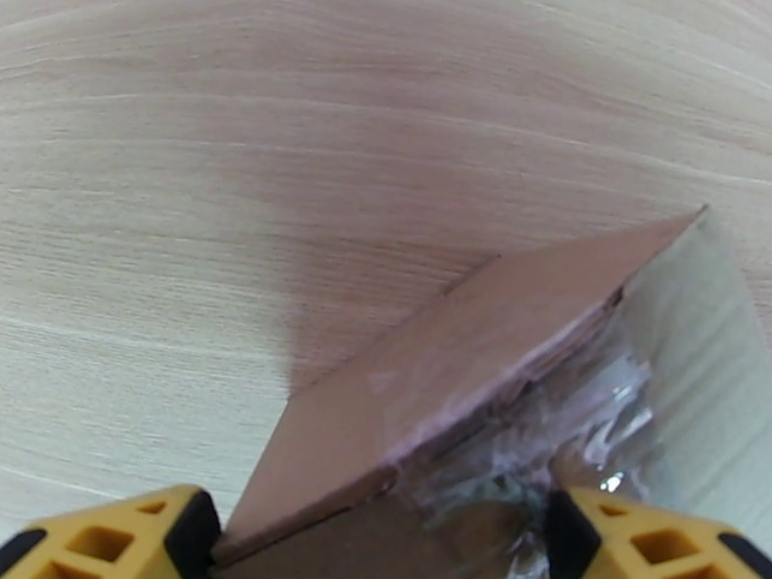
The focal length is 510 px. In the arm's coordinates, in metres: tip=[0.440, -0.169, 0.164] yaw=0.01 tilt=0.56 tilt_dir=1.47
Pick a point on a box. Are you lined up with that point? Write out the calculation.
Box: pixel (384, 507)
Spot straight below the gripper: (388, 513)
Error right in the image: about -0.002 m
Error up in the image: about 0.006 m
Image right, in the arm's axes = (cos(yaw), sin(yaw)) = (cos(0.01), sin(0.01)) = (1.000, 0.010)
Image up, in the arm's axes = (-sin(yaw), cos(yaw)) = (-0.010, 1.000)
Move = error right * image right + error up * image up = -0.002 * (1.000, 0.010) + 0.006 * (-0.010, 1.000) = (-0.002, 0.006) m
Target = tip + move = (0.440, -0.169) + (-0.002, 0.006) = (0.438, -0.163) m
Distance to move = sqrt((-0.002)^2 + 0.006^2) = 0.006 m
Lined up (within 0.02 m)? 0.006 < 0.02, so yes
